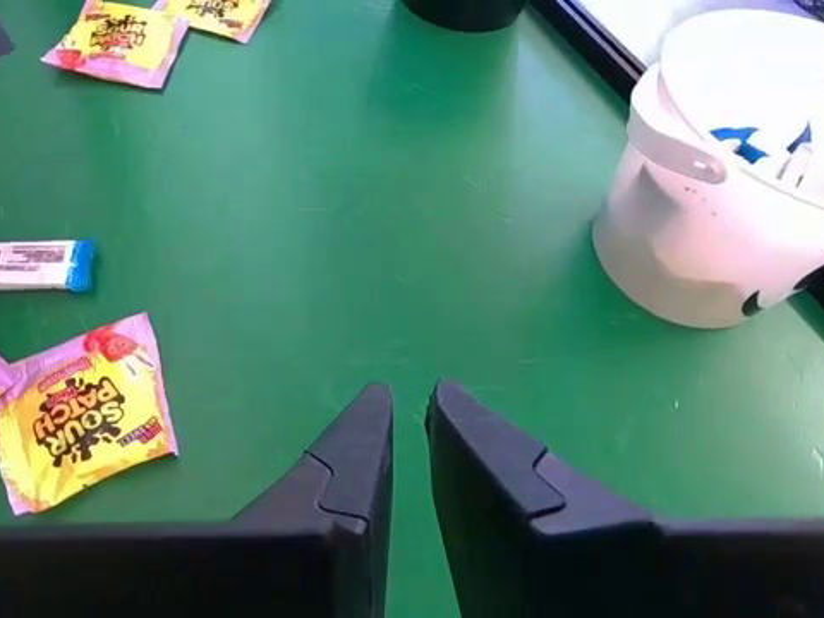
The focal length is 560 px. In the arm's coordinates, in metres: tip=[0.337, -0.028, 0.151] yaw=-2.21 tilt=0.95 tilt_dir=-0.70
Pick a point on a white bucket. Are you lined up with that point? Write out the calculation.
White bucket: at (714, 242)
Spot straight below the gripper: (357, 554)
Gap right in the image ≈ 0.165 m
Gap up in the image ≈ 0.126 m
Image right, in the arm's axes = (cos(yaw), sin(yaw)) = (cos(-2.21), sin(-2.21)) = (-0.597, -0.803)
Image up, in the arm's axes = (-sin(yaw), cos(yaw)) = (0.803, -0.597)
Move = gap right × image right + gap up × image up = 0.165 × (-0.597, -0.803) + 0.126 × (0.803, -0.597) = (0.003, -0.208) m
New position = tip + move = (0.337, -0.028) + (0.003, -0.208) = (0.340, -0.236) m
Length of the move = √(0.003² + (-0.208)²) = 0.208 m
Lined up (within 0.02 m)? 0.208 ≥ 0.02, so no
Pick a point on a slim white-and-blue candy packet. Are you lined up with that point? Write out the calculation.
Slim white-and-blue candy packet: at (50, 265)
Spot straight below the gripper: (357, 554)
Gap right in the image ≈ -0.164 m
Gap up in the image ≈ 0.137 m
Image right, in the arm's axes = (cos(yaw), sin(yaw)) = (cos(-2.21), sin(-2.21)) = (-0.597, -0.803)
Image up, in the arm's axes = (-sin(yaw), cos(yaw)) = (0.803, -0.597)
Move = gap right × image right + gap up × image up = -0.164 × (-0.597, -0.803) + 0.137 × (0.803, -0.597) = (0.208, 0.050) m
New position = tip + move = (0.337, -0.028) + (0.208, 0.050) = (0.545, 0.022) m
Length of the move = √(0.208² + 0.050²) = 0.214 m
Lined up (within 0.02 m)? 0.214 ≥ 0.02, so no
